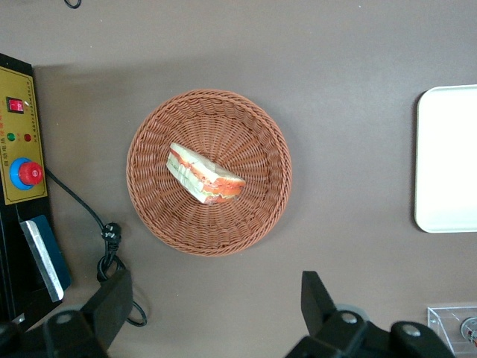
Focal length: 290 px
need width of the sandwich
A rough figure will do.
62 millimeters

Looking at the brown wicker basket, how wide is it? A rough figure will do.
291 millimeters

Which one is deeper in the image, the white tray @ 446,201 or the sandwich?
the white tray

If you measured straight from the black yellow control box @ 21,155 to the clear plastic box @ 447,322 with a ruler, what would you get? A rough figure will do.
861 millimeters

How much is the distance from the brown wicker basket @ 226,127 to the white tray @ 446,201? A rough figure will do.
431 millimeters

